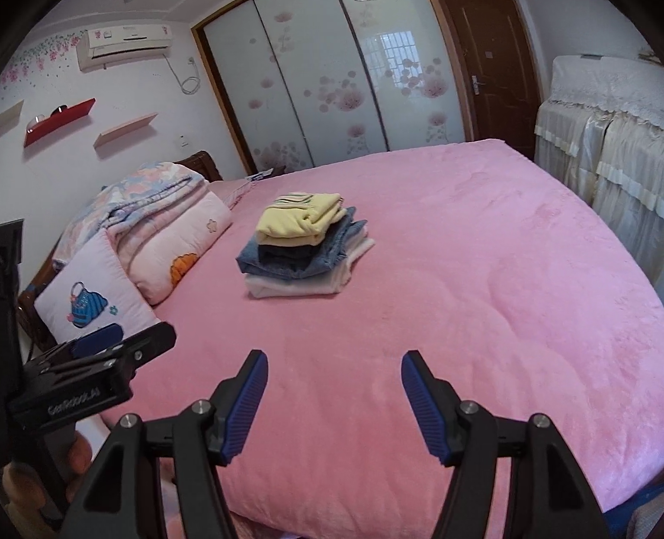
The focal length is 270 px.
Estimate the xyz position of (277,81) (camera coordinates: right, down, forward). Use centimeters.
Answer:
(-49.7, -172.7, 194.8)

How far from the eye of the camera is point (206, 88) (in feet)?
6.249

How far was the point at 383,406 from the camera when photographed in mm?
353

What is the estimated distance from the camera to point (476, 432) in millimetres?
63

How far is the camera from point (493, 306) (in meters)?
0.433

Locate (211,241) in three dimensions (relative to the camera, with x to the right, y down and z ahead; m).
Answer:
(-0.546, -0.131, 1.112)

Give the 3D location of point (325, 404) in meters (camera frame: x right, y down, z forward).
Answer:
(-0.010, 0.214, 0.383)

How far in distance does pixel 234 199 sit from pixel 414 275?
1398 millimetres

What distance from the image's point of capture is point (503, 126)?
2.146m

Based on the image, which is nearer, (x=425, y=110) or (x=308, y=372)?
(x=308, y=372)

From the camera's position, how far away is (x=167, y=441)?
61mm

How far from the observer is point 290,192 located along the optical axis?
1.430m

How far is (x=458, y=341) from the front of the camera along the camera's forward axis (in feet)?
1.305

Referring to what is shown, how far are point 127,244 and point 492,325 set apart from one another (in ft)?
3.499

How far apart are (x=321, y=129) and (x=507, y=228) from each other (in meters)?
2.046

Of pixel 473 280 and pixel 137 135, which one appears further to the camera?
pixel 137 135

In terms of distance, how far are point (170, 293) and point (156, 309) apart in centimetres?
8.5

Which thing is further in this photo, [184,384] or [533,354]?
[184,384]

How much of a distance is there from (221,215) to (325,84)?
5.253ft

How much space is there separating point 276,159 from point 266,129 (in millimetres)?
334

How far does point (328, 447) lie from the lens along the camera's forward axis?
32.0 cm

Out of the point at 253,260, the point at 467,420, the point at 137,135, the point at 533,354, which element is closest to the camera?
the point at 467,420

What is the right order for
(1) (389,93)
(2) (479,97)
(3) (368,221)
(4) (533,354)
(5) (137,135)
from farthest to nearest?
(2) (479,97) > (1) (389,93) > (5) (137,135) > (3) (368,221) > (4) (533,354)
